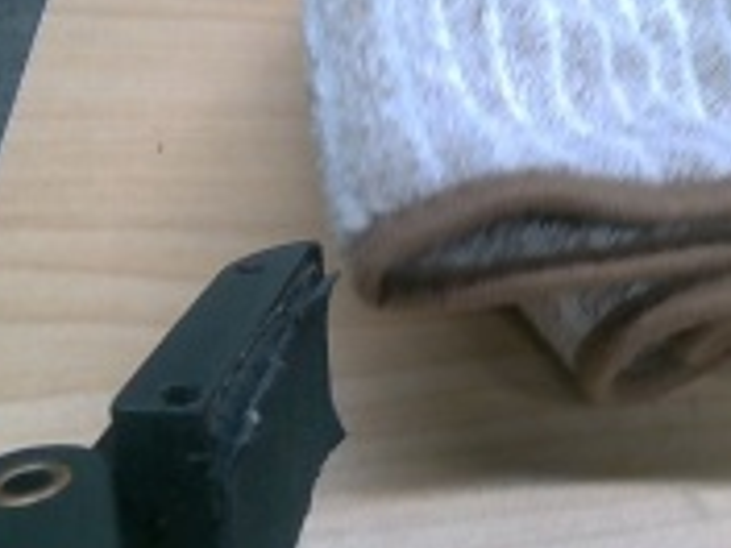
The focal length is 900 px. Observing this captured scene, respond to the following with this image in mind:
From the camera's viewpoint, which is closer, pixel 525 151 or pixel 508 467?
pixel 525 151

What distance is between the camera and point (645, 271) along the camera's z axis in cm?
14.8

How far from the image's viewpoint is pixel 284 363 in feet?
0.27

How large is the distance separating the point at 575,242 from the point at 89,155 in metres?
0.13

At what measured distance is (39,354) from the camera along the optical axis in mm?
191

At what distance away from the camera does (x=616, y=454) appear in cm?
17.9

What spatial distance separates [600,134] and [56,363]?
0.384ft

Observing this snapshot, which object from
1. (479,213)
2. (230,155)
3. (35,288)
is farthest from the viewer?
(230,155)

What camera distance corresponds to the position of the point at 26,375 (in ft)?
0.62

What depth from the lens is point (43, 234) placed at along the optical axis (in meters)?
0.21

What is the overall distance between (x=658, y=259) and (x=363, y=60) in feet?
0.23

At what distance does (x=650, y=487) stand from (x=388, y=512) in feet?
0.17

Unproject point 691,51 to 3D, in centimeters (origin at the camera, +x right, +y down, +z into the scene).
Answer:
(7.6, -5.2, 19.9)

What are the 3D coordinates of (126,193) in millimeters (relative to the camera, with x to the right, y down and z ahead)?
(-54, -19, 217)

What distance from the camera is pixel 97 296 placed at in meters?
0.20

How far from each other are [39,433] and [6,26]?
3.551 feet

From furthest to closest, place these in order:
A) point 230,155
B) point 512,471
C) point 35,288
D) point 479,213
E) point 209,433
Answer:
point 230,155
point 35,288
point 512,471
point 479,213
point 209,433

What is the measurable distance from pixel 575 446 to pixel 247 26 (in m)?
0.15

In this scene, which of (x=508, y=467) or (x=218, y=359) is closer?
(x=218, y=359)

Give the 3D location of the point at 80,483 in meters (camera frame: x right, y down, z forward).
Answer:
(-0.020, 0.015, 0.068)

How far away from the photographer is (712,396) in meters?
0.19

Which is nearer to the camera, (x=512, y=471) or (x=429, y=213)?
(x=429, y=213)

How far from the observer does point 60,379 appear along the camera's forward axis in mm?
188
